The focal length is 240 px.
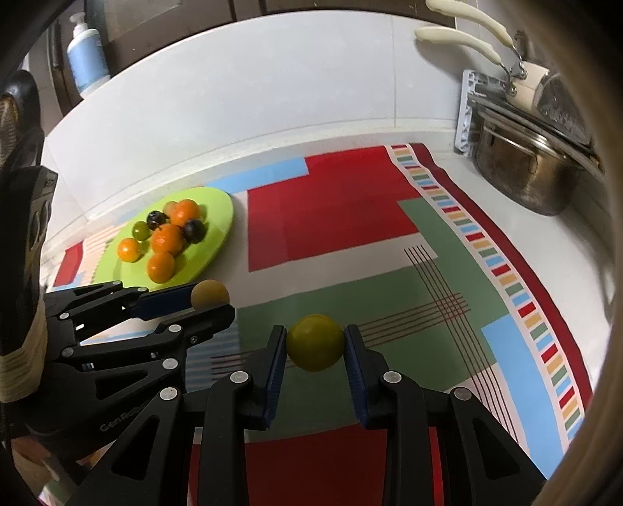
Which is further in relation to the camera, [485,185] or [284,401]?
[485,185]

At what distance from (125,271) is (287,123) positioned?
0.984 feet

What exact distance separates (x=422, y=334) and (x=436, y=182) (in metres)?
0.22

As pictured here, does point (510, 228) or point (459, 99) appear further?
point (459, 99)

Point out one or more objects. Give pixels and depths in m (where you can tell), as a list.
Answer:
- blue-white pump bottle (88, 57)
- yellow-green round fruit (315, 342): 0.105 m
- plate (217, 238): 0.229 m

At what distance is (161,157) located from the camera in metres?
0.28

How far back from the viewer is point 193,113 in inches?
9.73

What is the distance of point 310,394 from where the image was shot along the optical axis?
0.14 m

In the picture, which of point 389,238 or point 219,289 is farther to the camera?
point 389,238

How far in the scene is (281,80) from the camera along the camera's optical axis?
24.6cm

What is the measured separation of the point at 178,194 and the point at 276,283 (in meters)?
0.23

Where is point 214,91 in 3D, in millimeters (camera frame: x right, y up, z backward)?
(-134, 234, -233)

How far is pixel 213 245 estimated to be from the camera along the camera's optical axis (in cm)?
22.3

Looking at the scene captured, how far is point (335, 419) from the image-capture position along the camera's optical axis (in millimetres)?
129

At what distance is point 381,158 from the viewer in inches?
12.44

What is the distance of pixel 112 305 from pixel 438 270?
10.05 inches

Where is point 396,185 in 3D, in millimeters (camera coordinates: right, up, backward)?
(105, 104, -282)

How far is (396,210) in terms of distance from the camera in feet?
0.82
